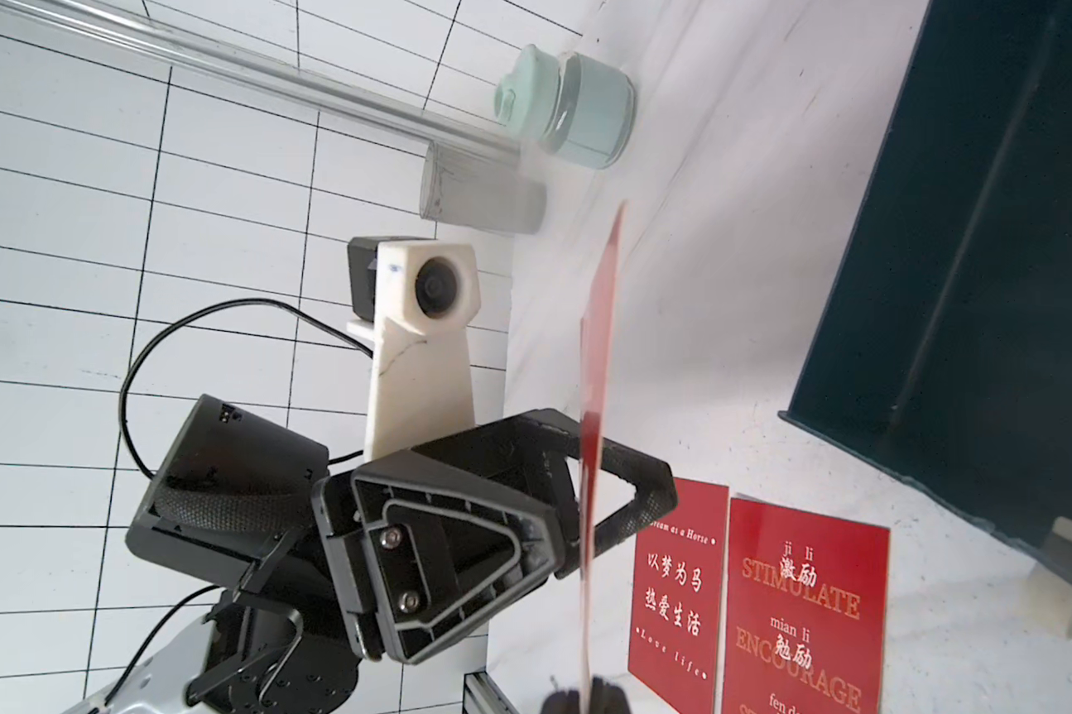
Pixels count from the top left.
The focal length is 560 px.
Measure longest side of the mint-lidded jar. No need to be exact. 12 centimeters
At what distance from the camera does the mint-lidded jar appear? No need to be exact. 47 centimeters
